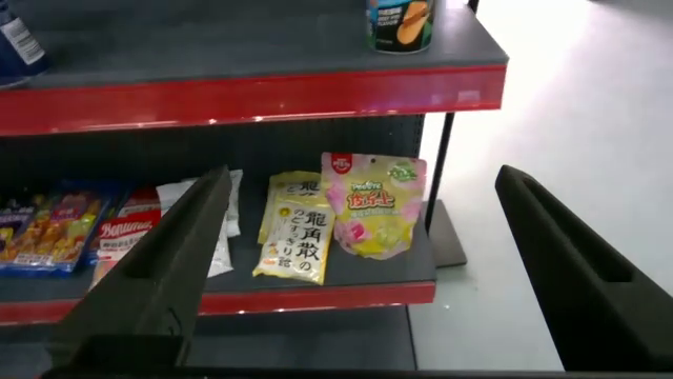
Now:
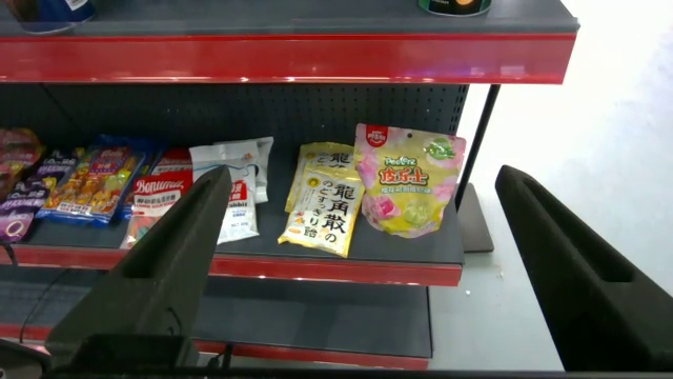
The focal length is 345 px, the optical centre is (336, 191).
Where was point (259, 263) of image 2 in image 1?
[236, 298]
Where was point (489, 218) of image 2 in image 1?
[459, 232]
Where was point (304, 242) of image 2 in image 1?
[279, 273]
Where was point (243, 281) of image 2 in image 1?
[222, 319]
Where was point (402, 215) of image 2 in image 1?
[373, 237]
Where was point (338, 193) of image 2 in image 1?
[309, 220]
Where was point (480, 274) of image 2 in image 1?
[456, 288]
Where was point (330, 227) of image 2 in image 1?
[304, 256]
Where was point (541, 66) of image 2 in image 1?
[479, 95]
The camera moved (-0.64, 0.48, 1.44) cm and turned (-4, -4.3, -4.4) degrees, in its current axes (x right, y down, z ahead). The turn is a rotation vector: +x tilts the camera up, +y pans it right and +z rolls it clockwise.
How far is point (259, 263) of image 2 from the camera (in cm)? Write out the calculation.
In image 1: (236, 298)
Lens distortion: small
Without the rotation = (236, 298) rotated by (4, 4.3, 4.4) degrees = (258, 264)
Parallax in x = 258 − 259 = -1 px, too small to triangulate
Depth ≈ 63.2 cm
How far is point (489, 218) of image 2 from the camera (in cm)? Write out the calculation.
In image 1: (459, 232)
Lens distortion: small
Without the rotation = (459, 232) rotated by (4, 4.3, 4.4) degrees = (485, 219)
Parallax in x = 485 − 489 = -4 px, too small to triangulate
Depth ≈ 123.7 cm
